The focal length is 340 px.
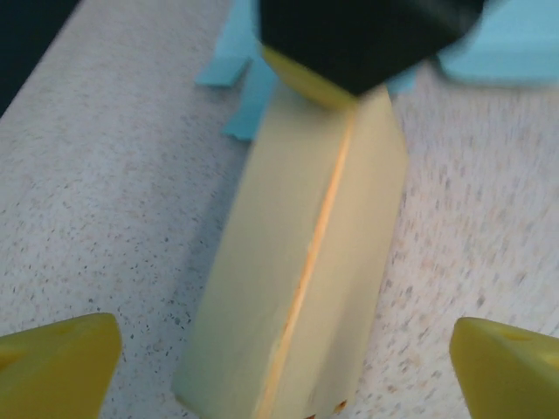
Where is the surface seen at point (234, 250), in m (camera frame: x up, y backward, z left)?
(-0.016, -0.129, 0.017)

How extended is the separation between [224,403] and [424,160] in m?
0.183

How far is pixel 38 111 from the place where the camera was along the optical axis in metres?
0.377

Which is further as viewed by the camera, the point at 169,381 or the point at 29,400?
the point at 169,381

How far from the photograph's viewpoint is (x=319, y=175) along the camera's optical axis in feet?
0.407

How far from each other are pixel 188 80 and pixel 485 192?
26.0 cm

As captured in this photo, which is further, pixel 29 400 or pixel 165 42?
pixel 165 42

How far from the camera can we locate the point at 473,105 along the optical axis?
0.722 ft

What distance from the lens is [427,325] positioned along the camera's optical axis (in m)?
0.189

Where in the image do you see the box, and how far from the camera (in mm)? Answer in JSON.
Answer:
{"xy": [297, 262], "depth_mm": 117}

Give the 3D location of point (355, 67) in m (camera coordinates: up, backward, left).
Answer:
(0.039, -0.093, -0.021)

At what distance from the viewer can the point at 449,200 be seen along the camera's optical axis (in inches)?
8.13

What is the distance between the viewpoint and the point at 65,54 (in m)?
0.395

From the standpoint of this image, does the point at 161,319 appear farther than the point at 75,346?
Yes

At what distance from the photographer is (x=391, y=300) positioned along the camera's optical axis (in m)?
0.199

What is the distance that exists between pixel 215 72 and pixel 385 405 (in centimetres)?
28.2

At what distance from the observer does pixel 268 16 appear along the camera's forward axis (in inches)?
3.57

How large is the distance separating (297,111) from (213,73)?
195mm
